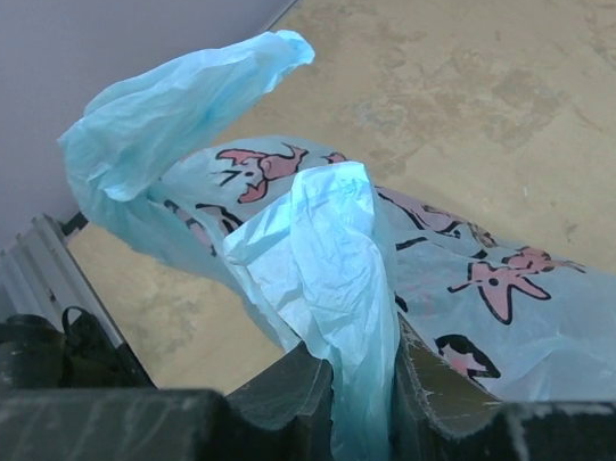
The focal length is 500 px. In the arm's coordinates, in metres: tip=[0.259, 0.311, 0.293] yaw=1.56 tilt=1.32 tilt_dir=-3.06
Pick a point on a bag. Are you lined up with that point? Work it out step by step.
Bag: pixel (519, 318)
Where the gripper would land if lowered vertically: (363, 324)
Offset right in the picture: about 0.041 m
Offset up in the picture: about 0.033 m
Picture right, in the arm's axes = (cos(yaw), sin(yaw)) = (cos(1.56), sin(1.56)) = (0.011, 1.000)
Picture up, in the arm's axes = (-sin(yaw), cos(yaw)) = (-1.000, 0.011)
Move = offset right * picture right + offset up * picture up = 0.041 * (0.011, 1.000) + 0.033 * (-1.000, 0.011) = (-0.033, 0.041) m
Target = tip + move = (0.259, 0.311) + (-0.033, 0.041) = (0.226, 0.352) m
Length of the move = sqrt((-0.033)^2 + 0.041^2) = 0.053 m
Lined up (within 0.02 m)? 0.053 >= 0.02, so no
